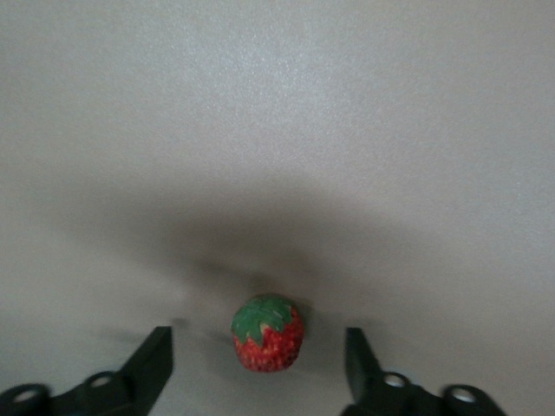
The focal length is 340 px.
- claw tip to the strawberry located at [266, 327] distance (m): 0.035
